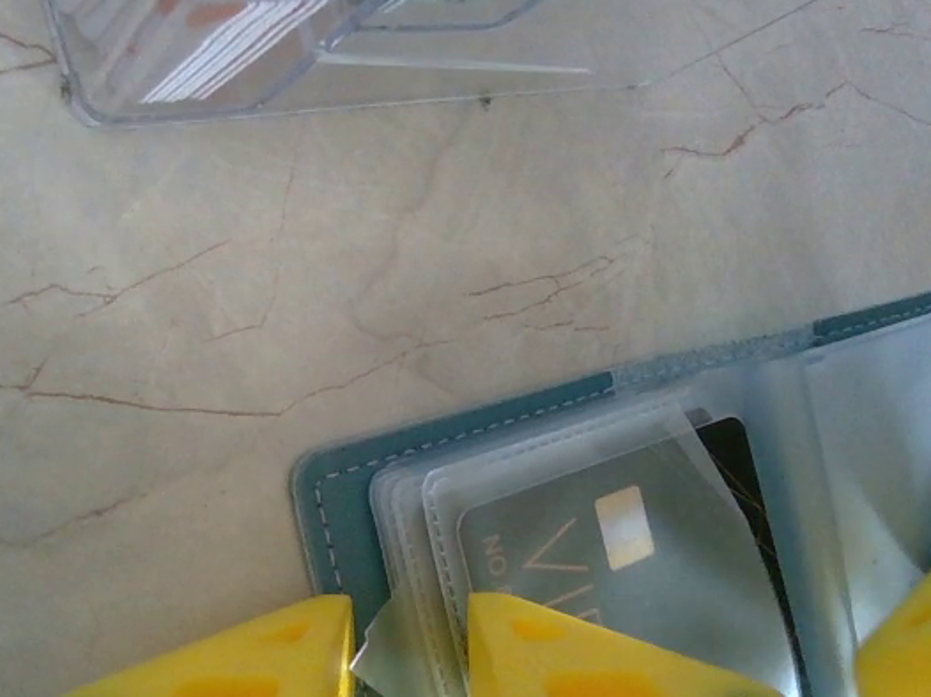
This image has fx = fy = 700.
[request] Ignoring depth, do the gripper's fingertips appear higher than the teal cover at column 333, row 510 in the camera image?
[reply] No.
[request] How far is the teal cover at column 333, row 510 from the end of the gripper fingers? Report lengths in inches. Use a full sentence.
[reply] From the fingertips, the distance to the teal cover at column 333, row 510 comes to 0.8 in.
